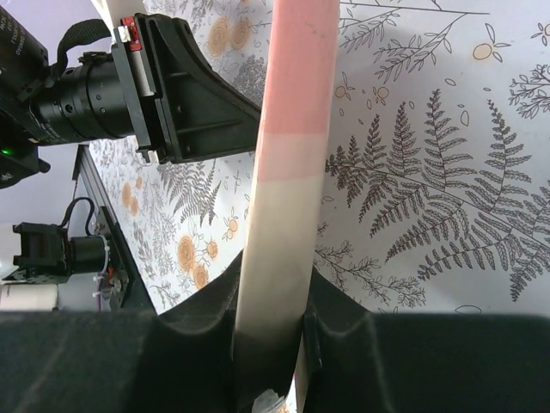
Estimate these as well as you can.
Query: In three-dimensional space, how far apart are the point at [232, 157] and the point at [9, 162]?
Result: 17.8cm
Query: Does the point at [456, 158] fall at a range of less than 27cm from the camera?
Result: yes
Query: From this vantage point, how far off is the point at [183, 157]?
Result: 25.1cm
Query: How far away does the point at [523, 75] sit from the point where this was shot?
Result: 15.6cm
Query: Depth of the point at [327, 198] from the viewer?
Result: 24.0cm
